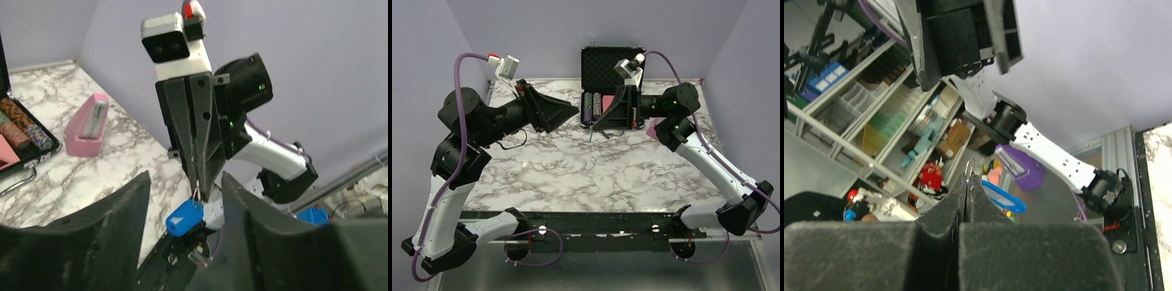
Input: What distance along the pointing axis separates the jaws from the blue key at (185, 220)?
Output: 0.2 inches.
